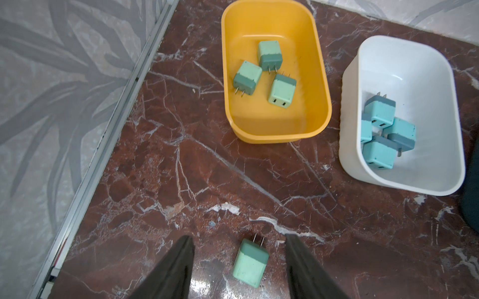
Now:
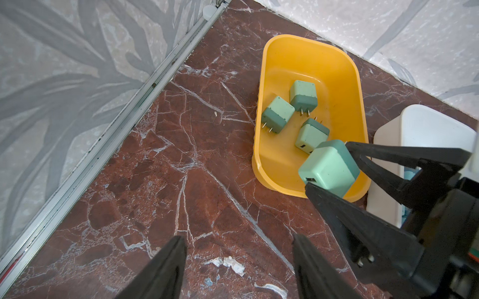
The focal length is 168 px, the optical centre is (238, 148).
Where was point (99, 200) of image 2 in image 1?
[114, 180]
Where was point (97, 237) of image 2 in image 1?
[120, 207]
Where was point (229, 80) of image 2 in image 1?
[200, 58]
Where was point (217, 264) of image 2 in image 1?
[216, 210]
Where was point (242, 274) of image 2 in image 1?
[238, 213]
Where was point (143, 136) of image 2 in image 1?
[136, 123]
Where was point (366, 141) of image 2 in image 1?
[325, 82]
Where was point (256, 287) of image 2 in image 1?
[251, 220]
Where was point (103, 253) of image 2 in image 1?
[127, 217]
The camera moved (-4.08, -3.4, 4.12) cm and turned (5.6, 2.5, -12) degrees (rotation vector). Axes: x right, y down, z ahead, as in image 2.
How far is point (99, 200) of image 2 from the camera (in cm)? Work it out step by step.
In image 1: (114, 180)
Lens distortion: small
With the camera's turn undone = (114, 180) rotated by (-5.6, -2.5, 12) degrees = (94, 170)
Disparity in y = 170 − 200 = -30 px
Pixels from centre = 170 − 148 = 22 px
Depth = (focal length × move down − pixels from centre × move ahead) ÷ disparity = (168 × (-3.4) − 22 × 4.12) ÷ (-30) = (-571.2 − 90.64) ÷ (-30) = -661.84 ÷ (-30) = 22.1 cm
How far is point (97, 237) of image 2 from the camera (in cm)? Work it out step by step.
In image 1: (120, 207)
Lens distortion: small, but non-square pixels can throw off triangulation
Depth by eye ≈ 21.2 cm
